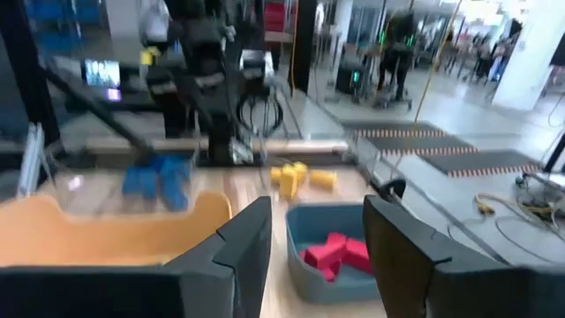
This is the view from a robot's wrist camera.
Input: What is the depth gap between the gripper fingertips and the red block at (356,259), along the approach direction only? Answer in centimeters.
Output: 27.7 centimeters
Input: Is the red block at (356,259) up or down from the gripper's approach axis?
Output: Down
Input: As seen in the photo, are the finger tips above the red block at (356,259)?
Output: Yes
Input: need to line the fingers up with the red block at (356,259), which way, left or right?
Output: Right
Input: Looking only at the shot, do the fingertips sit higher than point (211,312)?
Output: Yes
